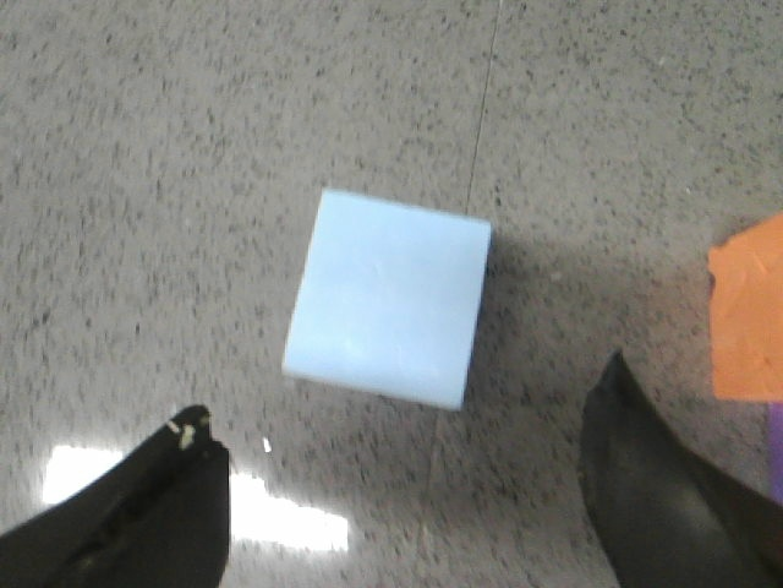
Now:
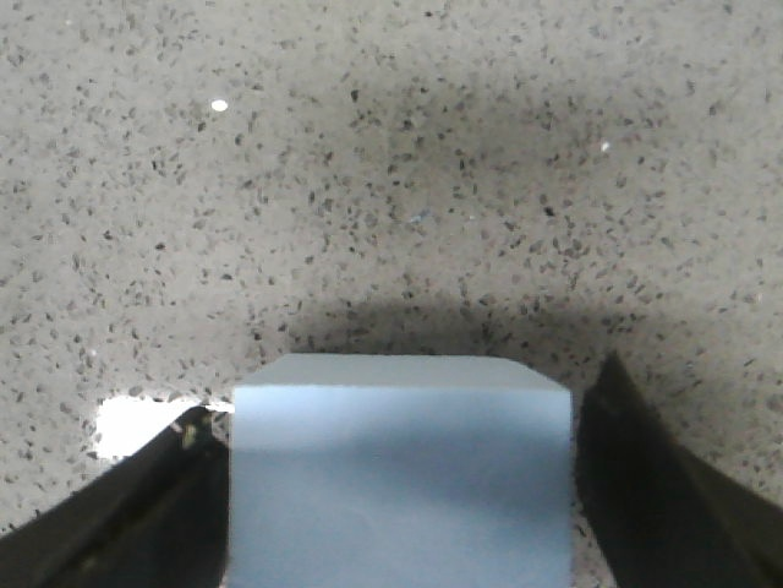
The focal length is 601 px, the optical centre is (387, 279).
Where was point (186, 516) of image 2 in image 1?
on the gripper
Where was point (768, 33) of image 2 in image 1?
[357, 39]
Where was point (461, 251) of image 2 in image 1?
[151, 137]
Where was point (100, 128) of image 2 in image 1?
out of view
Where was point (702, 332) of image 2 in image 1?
[289, 201]
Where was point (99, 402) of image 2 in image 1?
out of view
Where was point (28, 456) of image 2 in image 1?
out of view
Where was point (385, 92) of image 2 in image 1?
[124, 44]
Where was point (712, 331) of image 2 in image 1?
[295, 201]
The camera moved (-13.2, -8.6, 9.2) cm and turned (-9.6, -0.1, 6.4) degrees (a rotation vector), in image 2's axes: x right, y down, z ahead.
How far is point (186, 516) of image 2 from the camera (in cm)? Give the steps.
In image 1: it moves with the camera, so can't triangulate
Depth by eye ≈ 9.8 cm
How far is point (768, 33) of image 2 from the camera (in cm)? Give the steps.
In image 1: (357, 39)
Lens distortion: small
With the camera's turn undone = (357, 39) rotated by (9.6, 0.1, -6.4) degrees = (321, -82)
Parallax in x = 321 − 768 = -447 px
Pixels from centre = 321 − 387 = -66 px
Depth = (focal length × move right − pixels from centre × move ahead) ÷ parallax = (601 × (-13.2) − (-66) × 9.2) ÷ (-447) = (-7933.2 − (-607.2)) ÷ (-447) = -7326 ÷ (-447) = 16.4 cm
